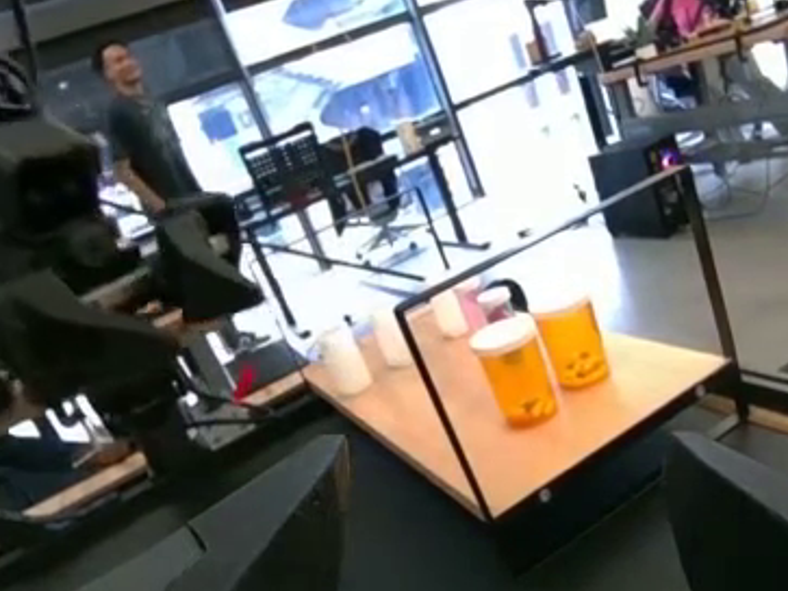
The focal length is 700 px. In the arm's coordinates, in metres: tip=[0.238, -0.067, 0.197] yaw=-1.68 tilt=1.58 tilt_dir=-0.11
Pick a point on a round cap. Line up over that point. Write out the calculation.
Round cap: pixel (506, 335)
Going straight down, the gripper lands: below the picture
Offset right in the picture ~ -0.013 m
Offset up in the picture ~ 0.358 m
Picture right, in the arm's axes = (cos(yaw), sin(yaw)) = (cos(-1.68), sin(-1.68)) = (-0.109, -0.994)
Picture up, in the arm's axes = (-sin(yaw), cos(yaw)) = (0.994, -0.109)
Move = offset right * picture right + offset up * picture up = -0.013 * (-0.109, -0.994) + 0.358 * (0.994, -0.109) = (0.357, -0.026) m
New position = tip + move = (0.238, -0.067) + (0.357, -0.026) = (0.595, -0.093) m
Length of the move = sqrt(0.357**2 + (-0.026)**2) = 0.358 m
Lined up before moving (within 0.02 m)? 0.358 >= 0.02, so no
